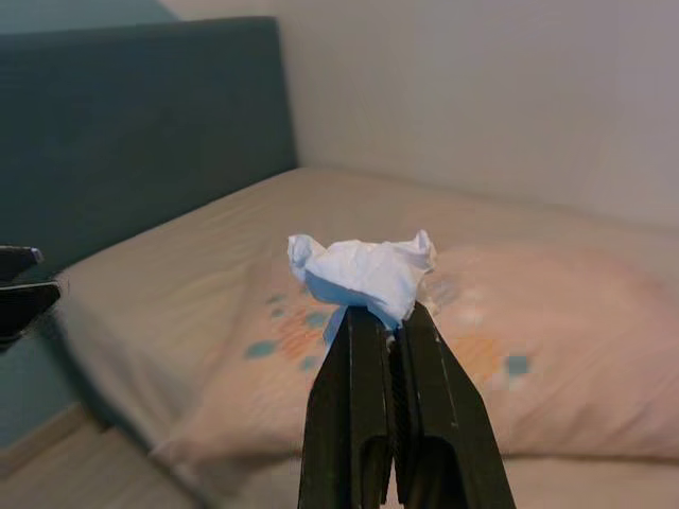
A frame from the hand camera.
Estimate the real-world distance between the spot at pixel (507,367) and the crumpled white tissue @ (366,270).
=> Roughly 39.4 centimetres in a straight line.
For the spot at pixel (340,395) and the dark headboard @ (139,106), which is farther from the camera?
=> The dark headboard @ (139,106), it's more distant.
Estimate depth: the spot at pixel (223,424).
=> Depth: 44.7 centimetres.
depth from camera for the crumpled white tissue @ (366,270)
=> It's 9.5 centimetres away.
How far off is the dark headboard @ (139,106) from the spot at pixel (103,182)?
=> Around 18.6 centimetres, point to point.
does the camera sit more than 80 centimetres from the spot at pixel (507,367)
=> no
